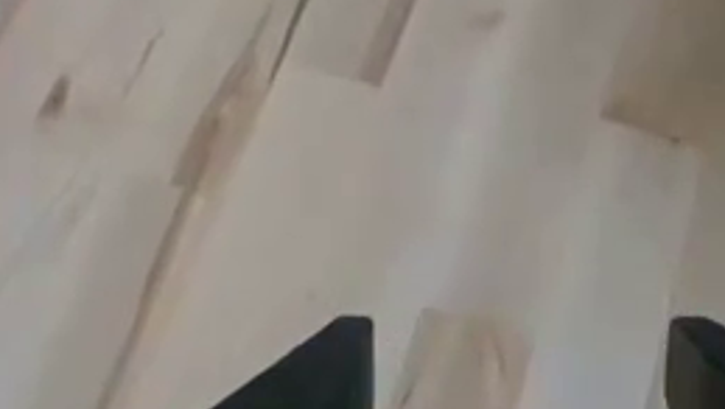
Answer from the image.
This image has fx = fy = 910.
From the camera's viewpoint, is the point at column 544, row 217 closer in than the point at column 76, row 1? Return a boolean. True
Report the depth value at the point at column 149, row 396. 33.7 centimeters.
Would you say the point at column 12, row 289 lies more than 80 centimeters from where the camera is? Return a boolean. False
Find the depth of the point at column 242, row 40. 38.3 centimeters.
